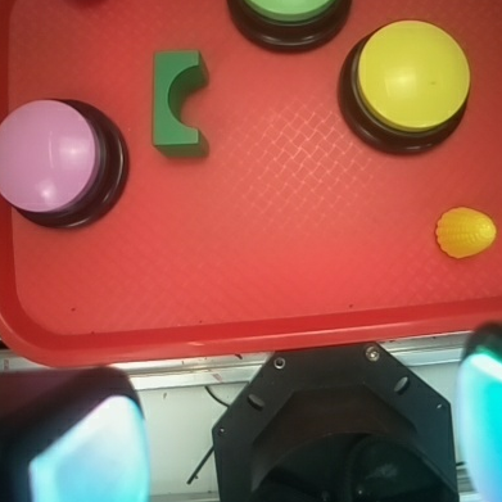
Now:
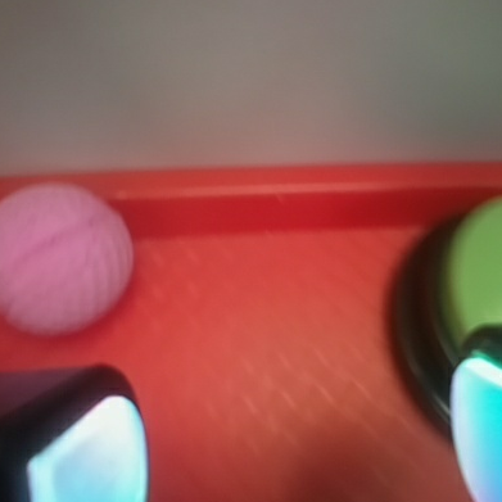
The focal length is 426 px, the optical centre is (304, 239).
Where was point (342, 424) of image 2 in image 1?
[204, 37]
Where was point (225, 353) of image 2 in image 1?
[155, 8]
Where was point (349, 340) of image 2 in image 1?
[213, 3]
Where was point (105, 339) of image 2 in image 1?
[104, 4]
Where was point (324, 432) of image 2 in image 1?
[196, 39]
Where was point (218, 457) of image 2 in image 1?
[150, 48]
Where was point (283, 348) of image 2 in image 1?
[181, 6]
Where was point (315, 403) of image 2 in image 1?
[193, 28]
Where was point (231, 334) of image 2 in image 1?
[158, 0]
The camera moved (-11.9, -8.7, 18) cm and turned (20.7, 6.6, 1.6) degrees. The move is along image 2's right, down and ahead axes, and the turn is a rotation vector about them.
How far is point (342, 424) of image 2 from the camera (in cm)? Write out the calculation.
Same point in image 1: (204, 37)
Lens distortion: too large to triangulate
Depth by eye ≈ 13.2 cm
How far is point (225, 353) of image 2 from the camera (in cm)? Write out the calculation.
Same point in image 1: (155, 8)
Lens distortion: too large to triangulate
Depth by eye ≈ 13.8 cm
